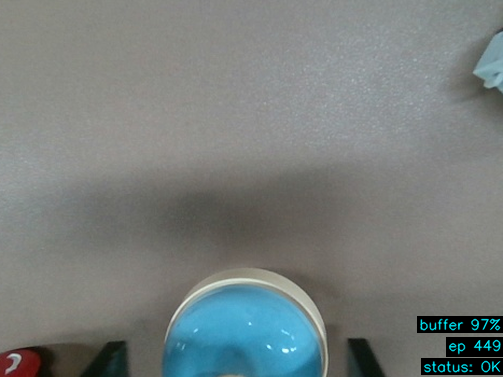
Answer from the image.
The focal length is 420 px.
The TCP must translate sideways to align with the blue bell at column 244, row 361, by 0.4 cm right.
